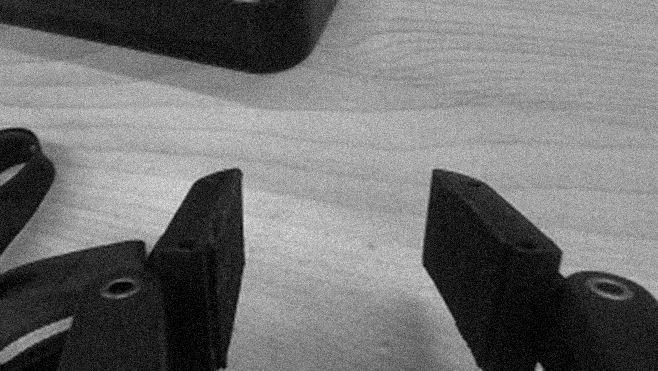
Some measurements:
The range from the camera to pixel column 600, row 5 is 182 mm.
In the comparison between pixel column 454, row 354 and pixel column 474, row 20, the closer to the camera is pixel column 454, row 354.
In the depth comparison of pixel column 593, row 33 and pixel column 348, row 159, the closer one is pixel column 348, row 159.
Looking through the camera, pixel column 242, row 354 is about 118 mm away.
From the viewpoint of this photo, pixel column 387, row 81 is 166 mm away.
